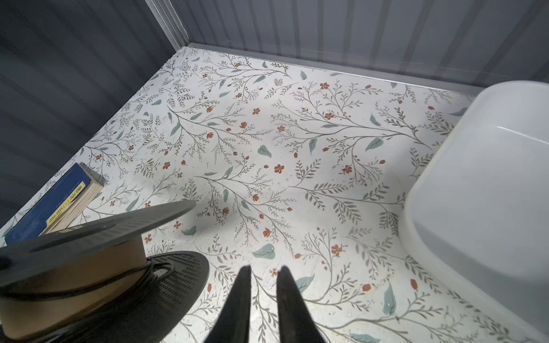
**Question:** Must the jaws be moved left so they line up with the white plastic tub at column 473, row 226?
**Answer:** no

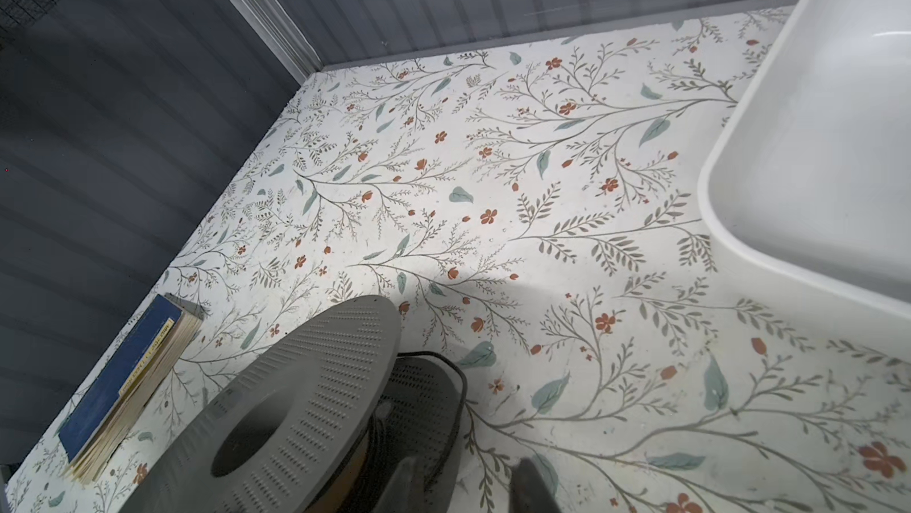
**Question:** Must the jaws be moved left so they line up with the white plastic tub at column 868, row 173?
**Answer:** no

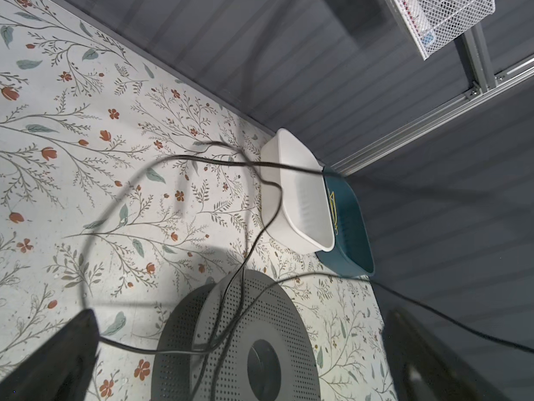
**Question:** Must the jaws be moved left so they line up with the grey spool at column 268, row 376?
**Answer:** no

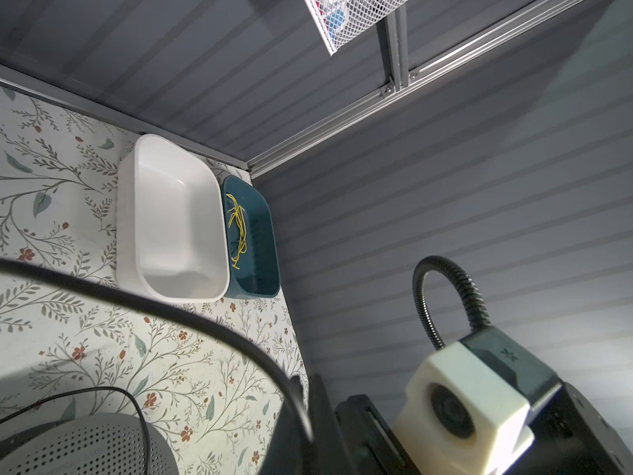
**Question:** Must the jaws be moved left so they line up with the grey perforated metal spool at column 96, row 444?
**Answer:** yes

